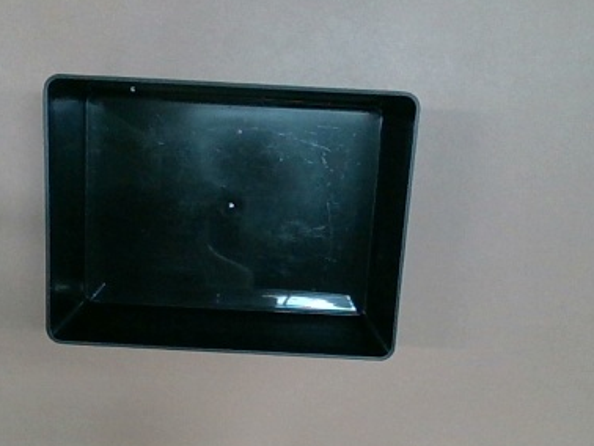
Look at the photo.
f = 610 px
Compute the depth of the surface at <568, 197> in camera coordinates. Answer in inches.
26 inches.

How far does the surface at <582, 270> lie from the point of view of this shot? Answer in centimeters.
67 centimeters.

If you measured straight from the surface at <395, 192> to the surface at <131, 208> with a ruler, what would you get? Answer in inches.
11 inches.

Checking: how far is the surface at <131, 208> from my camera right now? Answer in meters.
0.63 meters.

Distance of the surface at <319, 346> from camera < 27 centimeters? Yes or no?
No.

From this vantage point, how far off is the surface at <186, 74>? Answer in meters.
0.61 meters.

